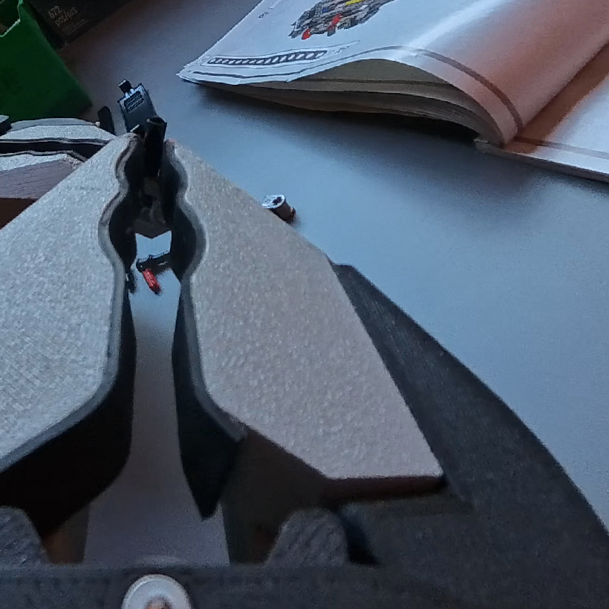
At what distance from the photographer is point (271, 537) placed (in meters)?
0.08

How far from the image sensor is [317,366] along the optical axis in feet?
0.27

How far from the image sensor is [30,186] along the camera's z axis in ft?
0.49

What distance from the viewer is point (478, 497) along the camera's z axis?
2.90 inches

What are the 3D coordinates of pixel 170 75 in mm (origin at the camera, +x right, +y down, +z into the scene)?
(-102, -176, 425)

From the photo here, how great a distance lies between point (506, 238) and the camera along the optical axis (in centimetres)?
20.6

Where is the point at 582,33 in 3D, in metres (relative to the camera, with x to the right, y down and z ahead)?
(0.089, -0.093, 0.217)

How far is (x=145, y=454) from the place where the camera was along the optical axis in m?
0.22

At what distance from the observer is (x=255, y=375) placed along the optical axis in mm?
80

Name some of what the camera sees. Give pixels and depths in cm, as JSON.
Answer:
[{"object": "thin black pin", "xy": [151, 146], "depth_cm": 12.7}]

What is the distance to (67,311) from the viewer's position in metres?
0.08
